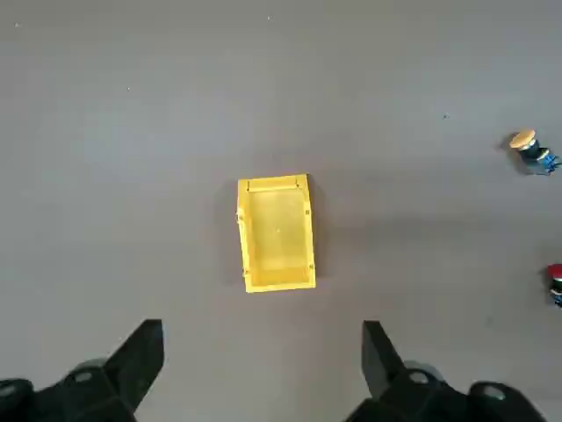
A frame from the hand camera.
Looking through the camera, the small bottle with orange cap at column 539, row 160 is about 22.3 in away.
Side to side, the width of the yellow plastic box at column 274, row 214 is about 4.5 in.
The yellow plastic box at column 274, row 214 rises 2.8 in from the table.
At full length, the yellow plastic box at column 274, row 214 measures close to 7.5 in.
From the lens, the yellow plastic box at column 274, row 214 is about 23.6 in away.
